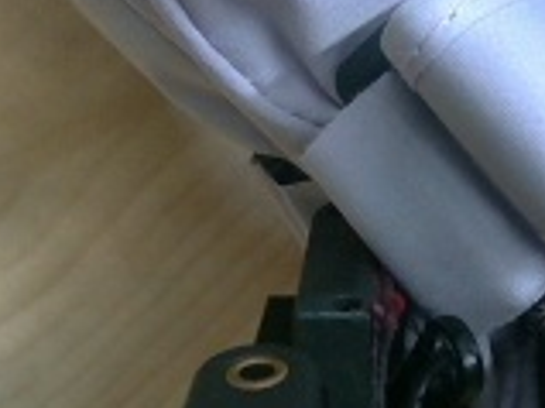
Query: Is pixel 77,63 less than 30 centimetres from the camera?
Result: yes
Query: Is pixel 56,12 less than 15 centimetres from the camera?
Result: no
Query: Is pixel 138,402 less than 7 centimetres from the camera?
Result: no
Query: Is pixel 344,60 less than 15 centimetres from the camera?
Result: yes
